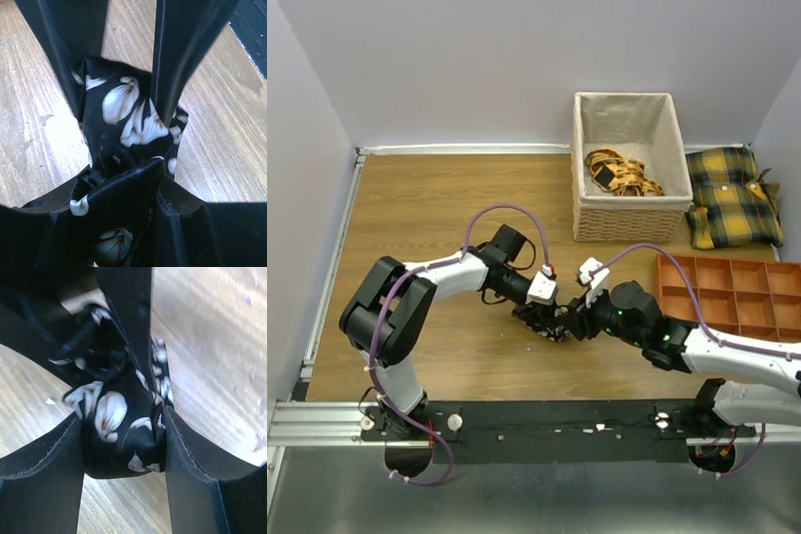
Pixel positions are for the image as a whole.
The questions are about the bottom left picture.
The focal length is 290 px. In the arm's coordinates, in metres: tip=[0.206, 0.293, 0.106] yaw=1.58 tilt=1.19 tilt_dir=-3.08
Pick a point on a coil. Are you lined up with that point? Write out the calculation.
Coil: at (117, 414)
Going straight down, the gripper lands at: (124, 413)
Offset right in the image ≈ 0.000 m
Offset up in the image ≈ -0.004 m
Image right, in the arm's axes = (cos(yaw), sin(yaw)) = (cos(1.58), sin(1.58)) = (-0.009, 1.000)
Image up, in the arm's axes = (-sin(yaw), cos(yaw)) = (-1.000, -0.009)
Move = offset right × image right + offset up × image up = 0.000 × (-0.009, 1.000) + (-0.004) × (-1.000, -0.009) = (0.004, 0.000) m
Goal = tip + move = (0.206, 0.293) + (0.004, 0.000) = (0.210, 0.293) m
Distance to move = √(0.004² + 0.000²) = 0.004 m
Lined up (within 0.02 m)? 0.004 < 0.02, so yes
